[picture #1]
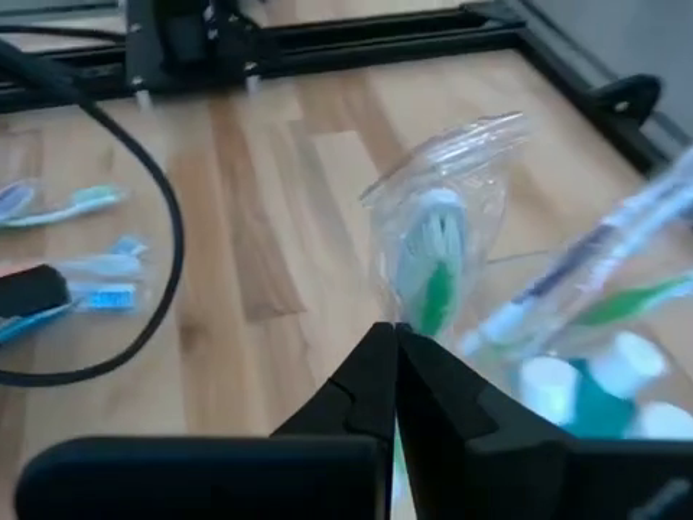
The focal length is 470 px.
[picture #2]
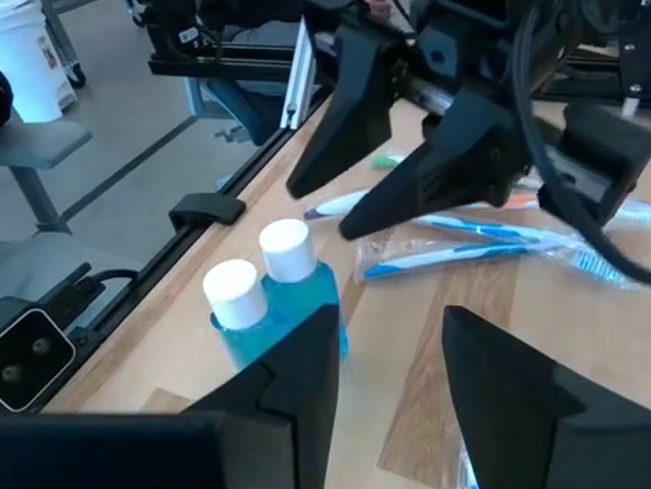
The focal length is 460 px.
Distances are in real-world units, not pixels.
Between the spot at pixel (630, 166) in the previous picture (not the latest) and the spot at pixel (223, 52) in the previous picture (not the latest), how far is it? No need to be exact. ~405 millimetres.
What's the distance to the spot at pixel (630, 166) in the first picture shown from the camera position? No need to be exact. ~422 millimetres.
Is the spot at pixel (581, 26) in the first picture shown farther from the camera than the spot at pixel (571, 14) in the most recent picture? Yes.
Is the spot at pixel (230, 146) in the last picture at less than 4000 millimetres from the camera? Yes.
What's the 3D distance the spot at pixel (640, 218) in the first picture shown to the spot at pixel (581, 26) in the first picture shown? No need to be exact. ~518 millimetres.
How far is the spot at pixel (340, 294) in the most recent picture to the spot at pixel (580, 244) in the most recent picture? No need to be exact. ~155 millimetres.
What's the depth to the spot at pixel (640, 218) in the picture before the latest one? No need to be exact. ~197 millimetres.
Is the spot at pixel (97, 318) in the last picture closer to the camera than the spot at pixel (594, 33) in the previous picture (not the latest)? Yes.
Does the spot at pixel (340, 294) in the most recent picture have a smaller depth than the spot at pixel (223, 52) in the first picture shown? Yes.
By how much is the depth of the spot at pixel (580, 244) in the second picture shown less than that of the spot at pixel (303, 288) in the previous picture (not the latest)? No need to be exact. 54 millimetres.
